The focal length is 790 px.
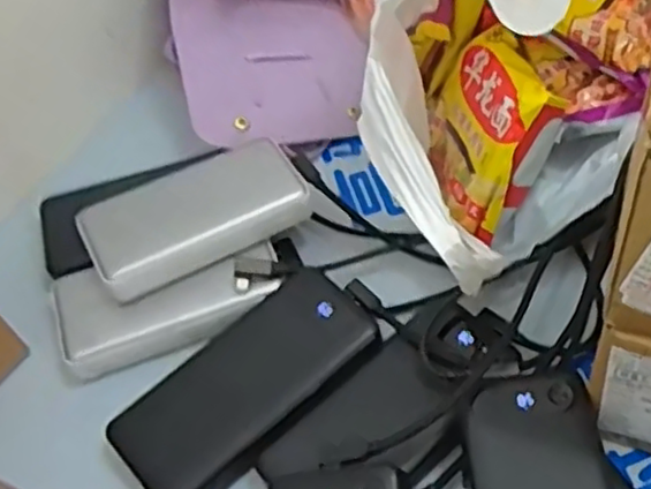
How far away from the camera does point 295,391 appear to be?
477 mm

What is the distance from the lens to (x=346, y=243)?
572 mm

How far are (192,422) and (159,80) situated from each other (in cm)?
31.8

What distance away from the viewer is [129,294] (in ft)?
1.72

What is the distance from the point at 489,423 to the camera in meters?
0.42

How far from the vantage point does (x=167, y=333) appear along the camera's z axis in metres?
0.52

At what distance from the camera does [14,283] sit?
56.4 centimetres

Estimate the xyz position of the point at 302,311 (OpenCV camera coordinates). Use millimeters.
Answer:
(-11, 42, 501)

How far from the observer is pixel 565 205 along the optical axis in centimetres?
49.3

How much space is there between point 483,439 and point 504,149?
0.17 m

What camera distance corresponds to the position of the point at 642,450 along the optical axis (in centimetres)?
44.8

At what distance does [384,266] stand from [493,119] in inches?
4.95

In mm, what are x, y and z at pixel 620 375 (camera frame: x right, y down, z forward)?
(154, 68, 392)

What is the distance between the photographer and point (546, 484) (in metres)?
0.40

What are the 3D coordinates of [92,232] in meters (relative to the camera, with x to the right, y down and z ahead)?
(-0.144, -0.008, 0.543)
